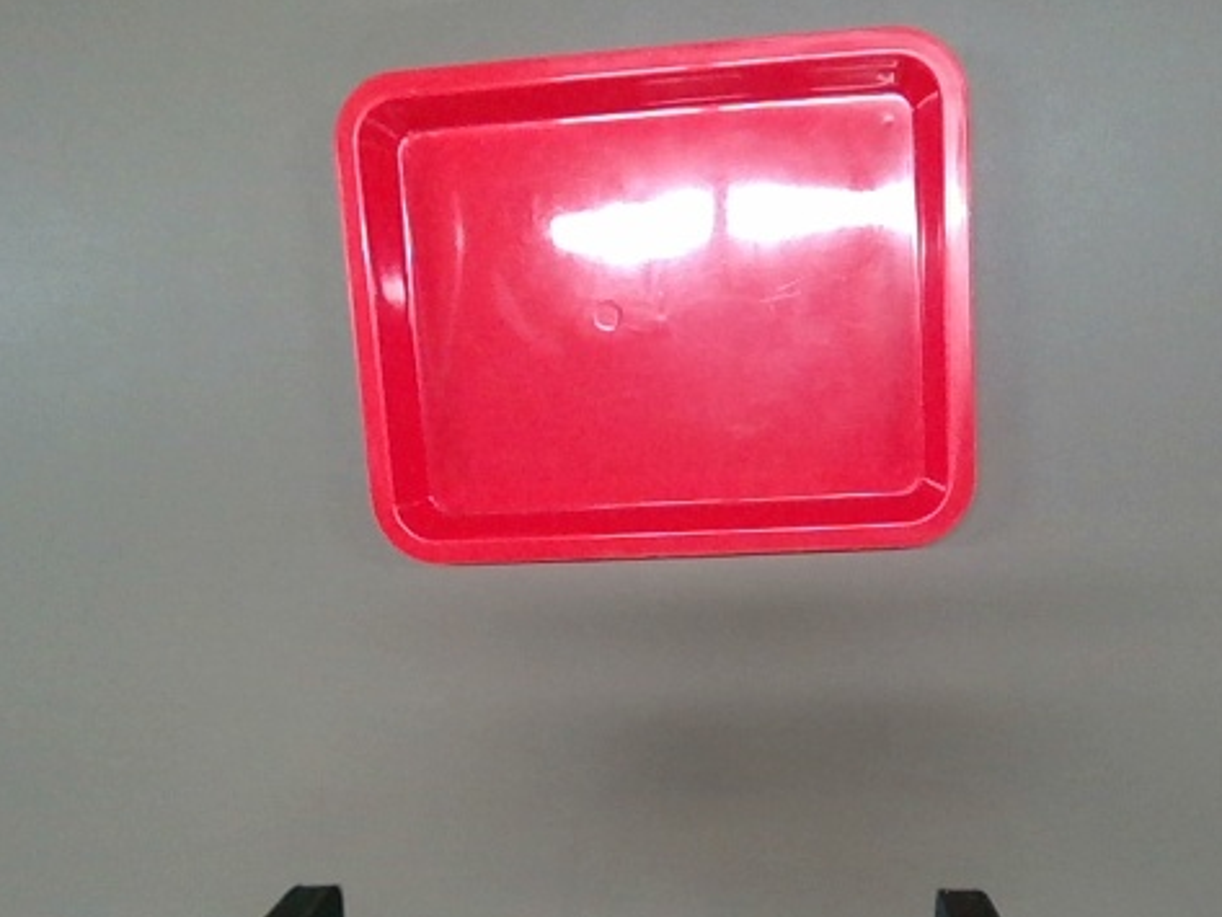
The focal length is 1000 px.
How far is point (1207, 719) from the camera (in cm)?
56.3
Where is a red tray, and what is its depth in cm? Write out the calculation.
Pixel: (660, 290)
Edge pixels: (355, 325), (969, 284)
Span in the image = sqrt((969 - 355)^2 + (325 - 284)^2) = 615 px
Physical span ≈ 33.1 cm
Distance = focal length * physical span / span in the image = 1000 * 33.1 / 615 = 53.8 cm
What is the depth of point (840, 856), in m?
0.60
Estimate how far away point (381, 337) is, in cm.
55.1
